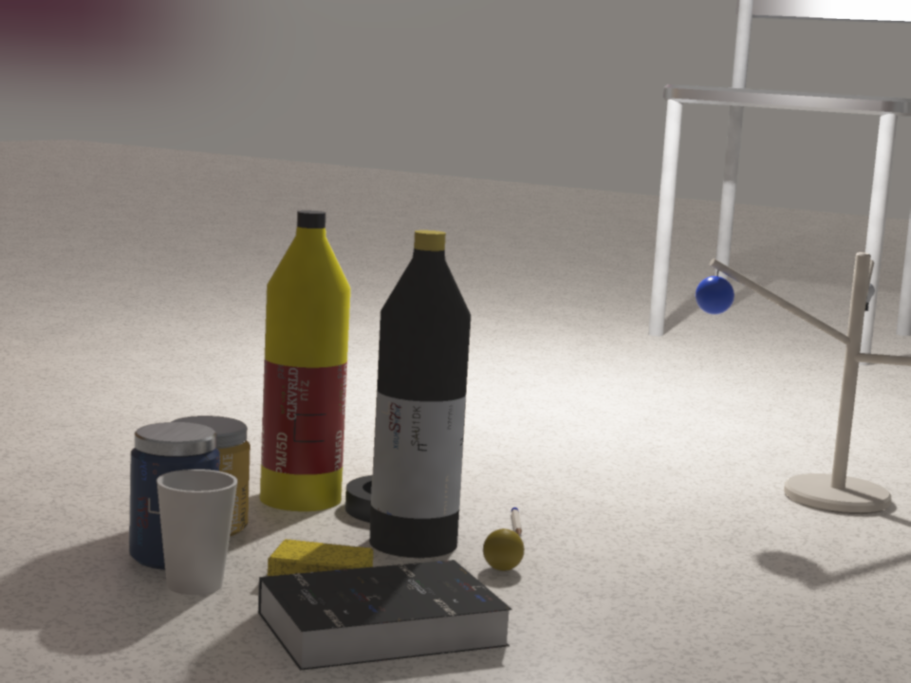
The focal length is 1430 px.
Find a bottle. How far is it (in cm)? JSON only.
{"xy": [305, 374], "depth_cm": 147.9}
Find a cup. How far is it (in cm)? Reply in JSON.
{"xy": [195, 527], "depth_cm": 123.8}
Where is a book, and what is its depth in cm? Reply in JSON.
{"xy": [381, 613], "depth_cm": 115.3}
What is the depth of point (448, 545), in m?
1.399
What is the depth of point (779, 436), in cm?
194.9
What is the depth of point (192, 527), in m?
1.238
